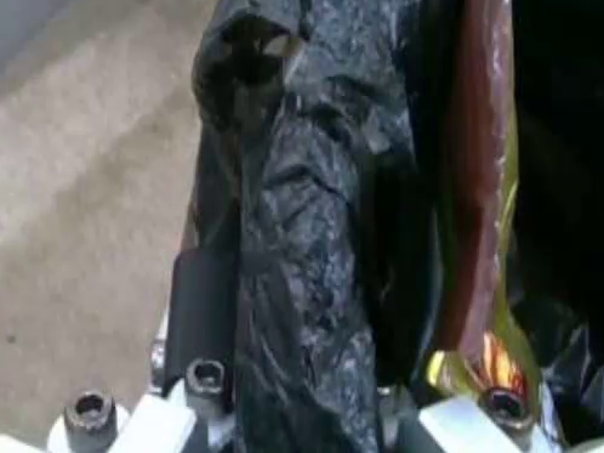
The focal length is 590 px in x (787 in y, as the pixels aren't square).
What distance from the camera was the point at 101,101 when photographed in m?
0.703

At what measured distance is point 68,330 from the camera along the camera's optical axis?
53.3 centimetres

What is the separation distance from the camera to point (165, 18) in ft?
2.726

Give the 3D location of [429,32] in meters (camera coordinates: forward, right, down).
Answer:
(0.122, 0.024, -0.029)

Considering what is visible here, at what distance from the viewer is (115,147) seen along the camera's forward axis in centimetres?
67.1

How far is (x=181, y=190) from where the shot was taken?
2.206 feet

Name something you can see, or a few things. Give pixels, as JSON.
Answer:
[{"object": "gold-brown wrapper", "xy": [480, 151]}]

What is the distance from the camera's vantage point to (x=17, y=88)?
0.665 metres

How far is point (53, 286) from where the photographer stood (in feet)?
1.808

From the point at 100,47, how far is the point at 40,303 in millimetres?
318

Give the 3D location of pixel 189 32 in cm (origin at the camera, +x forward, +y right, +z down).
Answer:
(83.3, -16.1, -20.9)

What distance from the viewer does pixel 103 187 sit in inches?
25.00

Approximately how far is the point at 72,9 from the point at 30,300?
1.209ft
